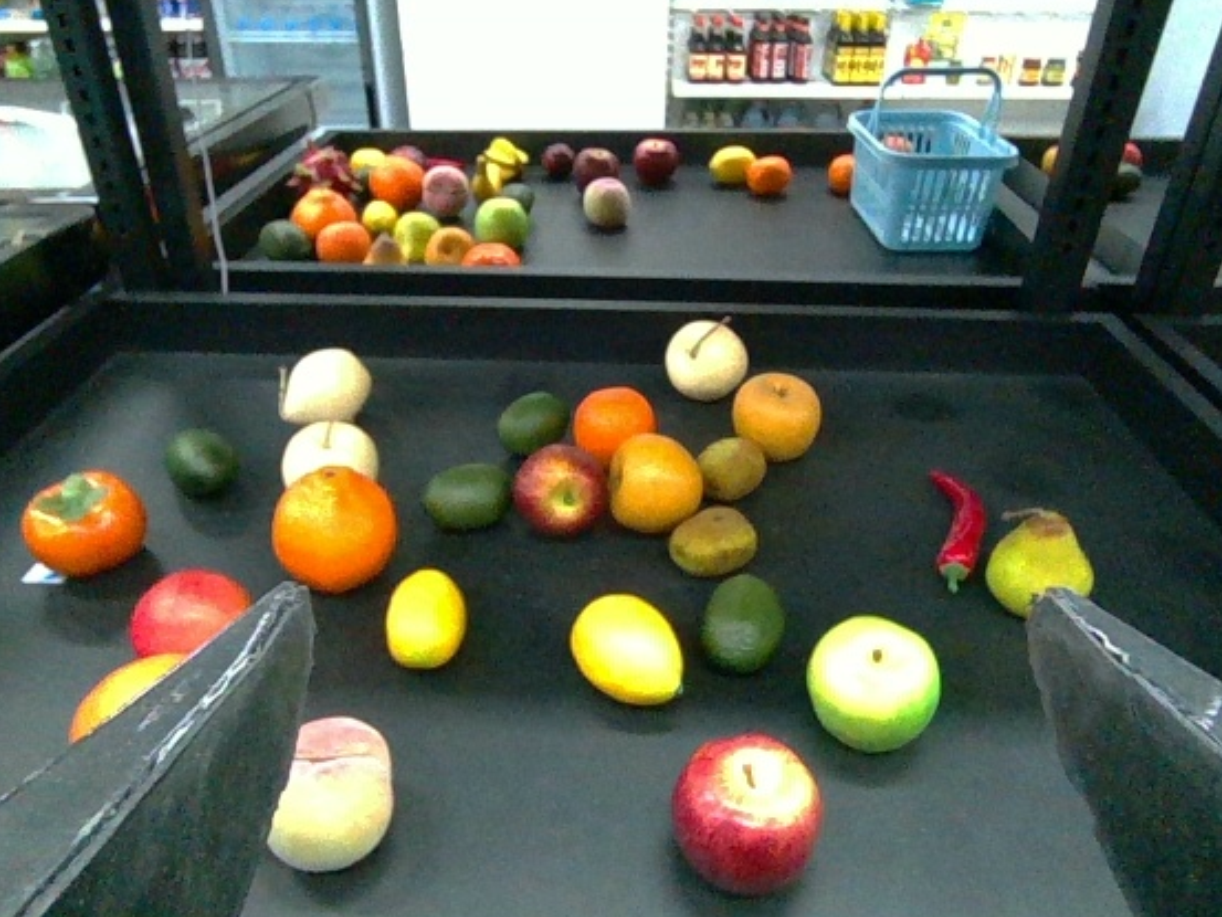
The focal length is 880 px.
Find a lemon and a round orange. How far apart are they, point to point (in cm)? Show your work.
Lemon: pixel (624, 644), depth: about 59.9 cm
Round orange: pixel (652, 476), depth: about 73.6 cm
Difference in the image plane: about 11.0 cm
Depth difference = 73.6 - 59.9 = 13.7 cm
Distance = sqrt(difference in the image plane^2 + depth difference^2) = sqrt(11.0^2 + 13.7^2) = 17.6 cm
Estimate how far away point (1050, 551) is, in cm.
66.0
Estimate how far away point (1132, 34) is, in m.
0.854
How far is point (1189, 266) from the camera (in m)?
0.946
